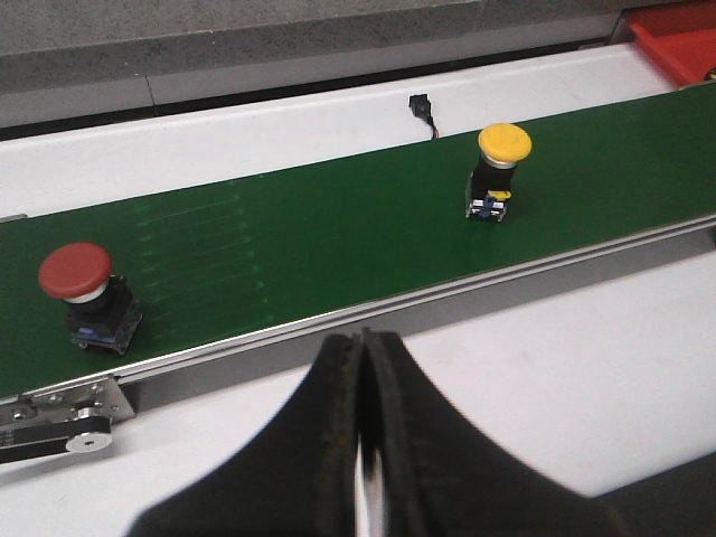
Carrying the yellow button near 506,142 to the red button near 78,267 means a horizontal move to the left in the frame.
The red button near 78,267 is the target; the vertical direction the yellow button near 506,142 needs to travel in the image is down.
